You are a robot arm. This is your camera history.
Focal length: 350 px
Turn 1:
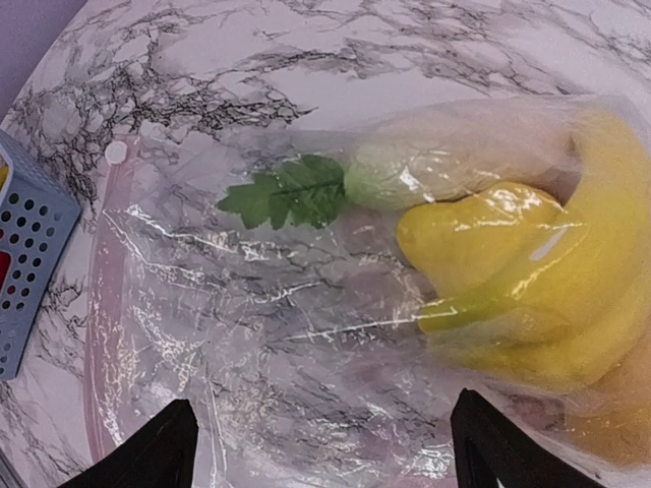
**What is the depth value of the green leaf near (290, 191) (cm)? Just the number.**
18.1

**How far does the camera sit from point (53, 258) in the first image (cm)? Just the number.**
24.2

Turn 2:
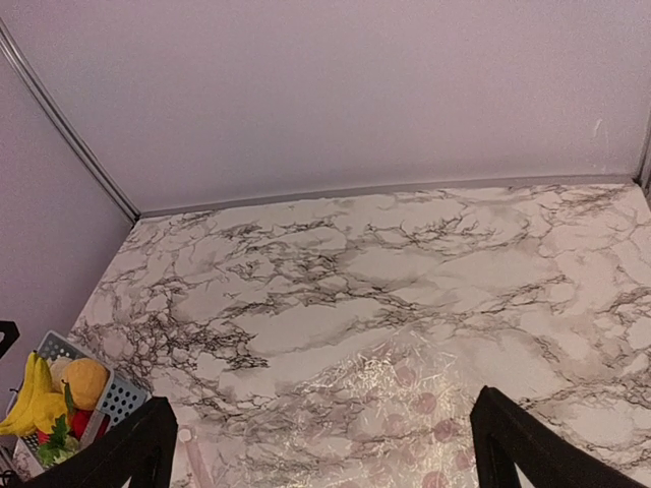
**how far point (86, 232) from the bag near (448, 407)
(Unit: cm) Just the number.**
90.8

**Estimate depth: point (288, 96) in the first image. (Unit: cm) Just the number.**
23.6

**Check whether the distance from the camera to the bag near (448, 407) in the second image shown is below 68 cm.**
yes

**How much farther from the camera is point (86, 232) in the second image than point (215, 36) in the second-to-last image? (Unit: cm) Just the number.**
51.8

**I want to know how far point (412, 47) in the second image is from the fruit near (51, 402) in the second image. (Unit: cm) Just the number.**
73.2

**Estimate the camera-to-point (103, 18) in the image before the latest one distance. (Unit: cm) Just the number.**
35.9

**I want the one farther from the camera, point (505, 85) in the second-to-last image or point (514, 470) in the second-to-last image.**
point (505, 85) in the second-to-last image

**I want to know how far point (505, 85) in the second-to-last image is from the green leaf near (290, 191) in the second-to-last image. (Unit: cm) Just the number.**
16.5

